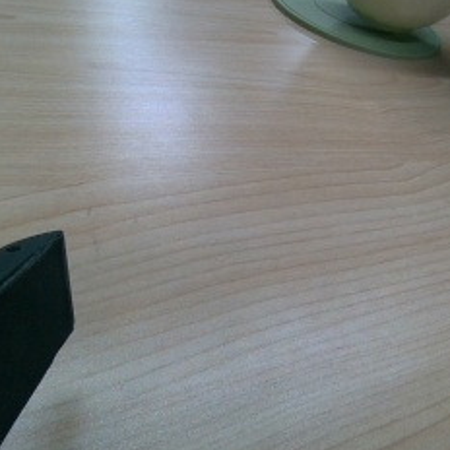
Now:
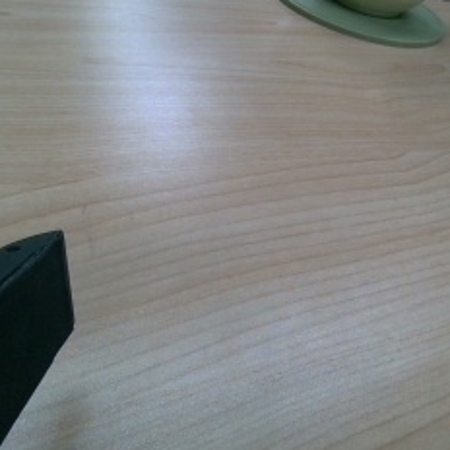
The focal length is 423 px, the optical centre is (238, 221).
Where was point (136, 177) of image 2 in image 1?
[140, 181]
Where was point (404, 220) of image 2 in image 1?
[401, 228]
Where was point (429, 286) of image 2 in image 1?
[426, 293]
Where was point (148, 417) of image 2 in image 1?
[153, 418]
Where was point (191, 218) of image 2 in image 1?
[194, 222]
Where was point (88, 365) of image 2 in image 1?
[93, 366]
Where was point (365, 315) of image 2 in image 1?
[364, 320]
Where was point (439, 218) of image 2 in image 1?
[435, 227]
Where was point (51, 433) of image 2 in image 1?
[57, 432]
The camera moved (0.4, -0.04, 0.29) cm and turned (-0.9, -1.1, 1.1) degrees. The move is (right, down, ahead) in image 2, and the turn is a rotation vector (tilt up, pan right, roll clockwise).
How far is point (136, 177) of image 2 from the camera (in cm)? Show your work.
Same point in image 1: (140, 181)
Lens distortion: small
With the camera's turn undone = (140, 181) rotated by (0.9, 1.1, -1.1) degrees = (148, 176)
Disparity in x = 148 − 136 = 12 px
Pixels from centre = 148 − 238 = -90 px
Depth = (focal length × move right − pixels from centre × move ahead) ÷ disparity = (423 × 0.4 − (-90) × 0.29) ÷ 12 = (169.2 − (-26.1)) ÷ 12 = 195.3 ÷ 12 = 16.3 cm
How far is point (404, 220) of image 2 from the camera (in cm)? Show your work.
Same point in image 1: (401, 228)
Lens distortion: small
With the camera's turn undone = (401, 228) rotated by (0.9, 1.1, -1.1) degrees = (410, 218)
Disparity in x = 410 − 404 = 6 px, too small to triangulate
Depth ≈ 18.7 cm
